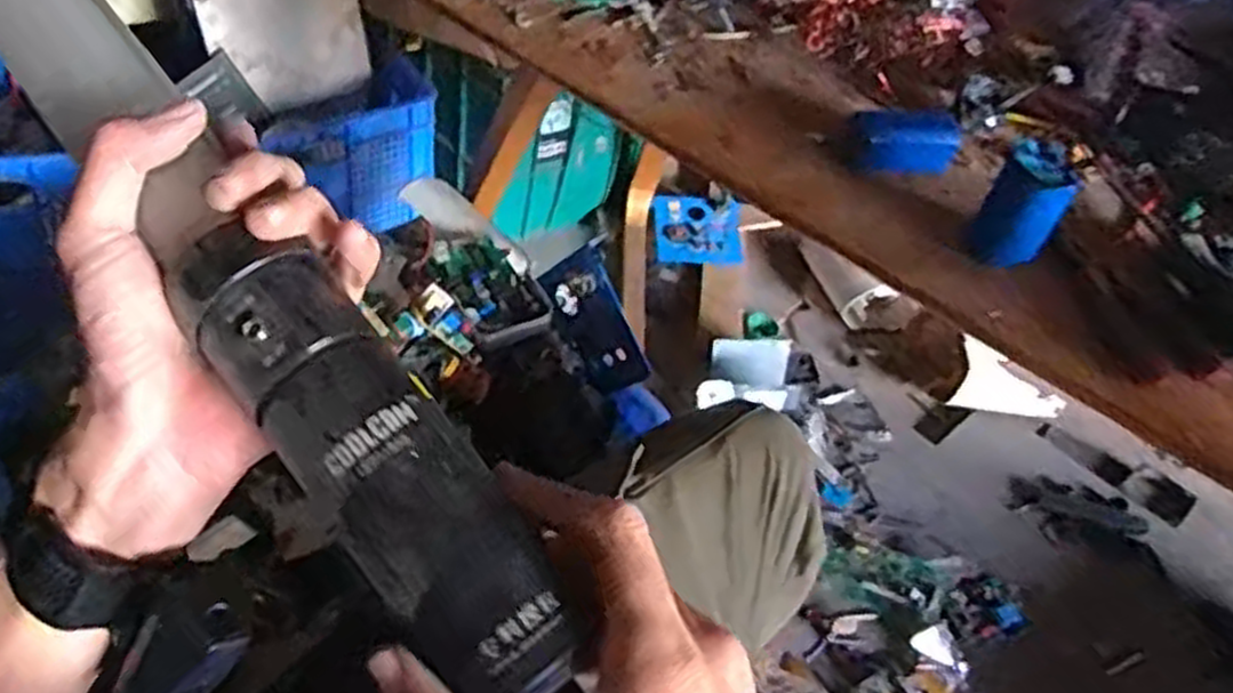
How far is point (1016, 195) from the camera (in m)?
0.56
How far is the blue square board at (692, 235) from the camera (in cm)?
169.8
